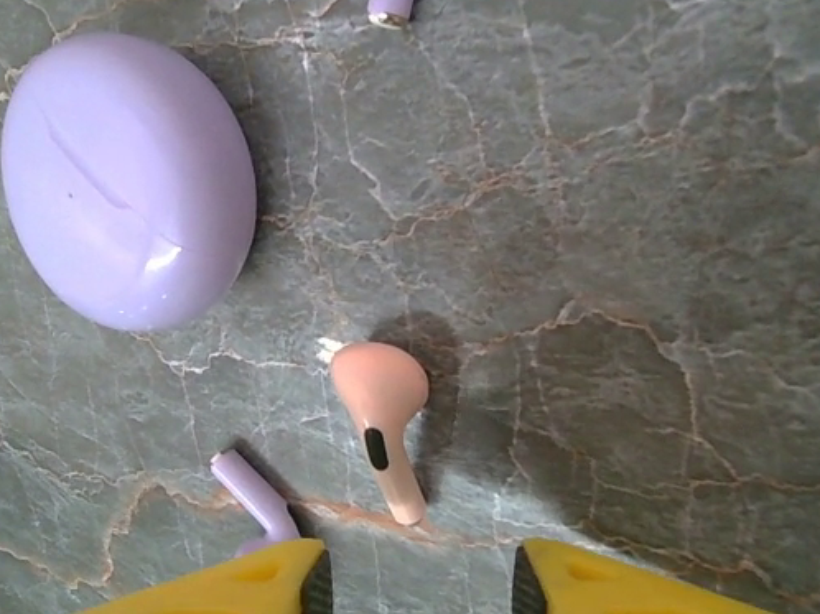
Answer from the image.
Is the separation between the closed lavender case near (129, 178) and the tool tip below 6 inches? Reply YES or NO.
YES
How far should the end effector advance along its axis to be level with the loose pink earbud near (381, 405)? Measure in inches.
0.6 inches or so.
The loose pink earbud near (381, 405): lateral and vertical shift needed to align the TCP? Measure in inches.
The offset is 0.2 inches left and 0.7 inches up.
